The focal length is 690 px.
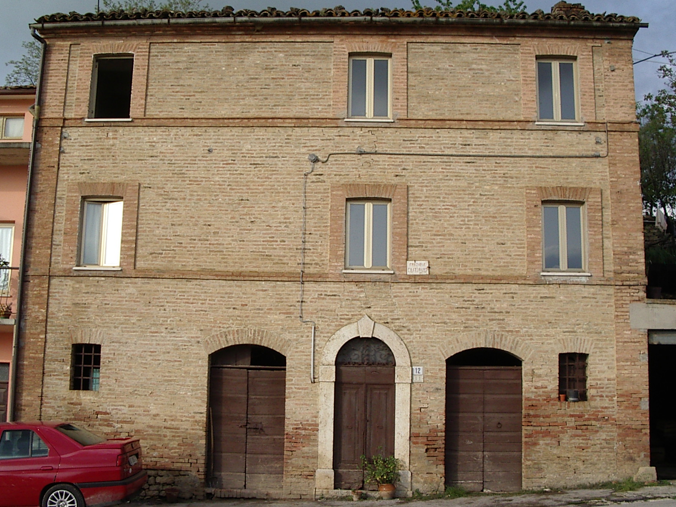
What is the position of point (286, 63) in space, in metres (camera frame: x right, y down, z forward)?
(-1.05, -3.90, 14.03)

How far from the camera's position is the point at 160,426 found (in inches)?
518

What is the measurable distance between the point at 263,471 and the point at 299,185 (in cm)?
558

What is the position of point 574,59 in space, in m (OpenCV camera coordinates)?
(4.83, -3.98, 14.31)

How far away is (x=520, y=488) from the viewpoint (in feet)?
43.5

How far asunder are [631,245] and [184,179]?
887 centimetres

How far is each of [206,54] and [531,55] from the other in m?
6.65

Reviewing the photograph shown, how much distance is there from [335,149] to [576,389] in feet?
21.6

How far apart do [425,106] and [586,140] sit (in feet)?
10.7

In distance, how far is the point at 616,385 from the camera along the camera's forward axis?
44.0 ft

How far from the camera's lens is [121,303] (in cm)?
1345

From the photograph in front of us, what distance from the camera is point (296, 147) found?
1374 cm

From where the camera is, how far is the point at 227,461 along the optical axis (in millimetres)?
13347

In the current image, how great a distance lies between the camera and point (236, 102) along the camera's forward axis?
45.6 ft

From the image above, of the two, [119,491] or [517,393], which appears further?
[517,393]

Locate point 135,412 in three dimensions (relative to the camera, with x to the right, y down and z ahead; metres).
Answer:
(-3.89, 3.05, 13.18)

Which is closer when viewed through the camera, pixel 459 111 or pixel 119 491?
pixel 119 491

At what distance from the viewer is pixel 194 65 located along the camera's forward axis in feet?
46.2

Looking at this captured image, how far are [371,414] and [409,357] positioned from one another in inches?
52.4

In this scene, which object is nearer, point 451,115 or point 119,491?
point 119,491

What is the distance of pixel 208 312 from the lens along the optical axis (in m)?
13.4
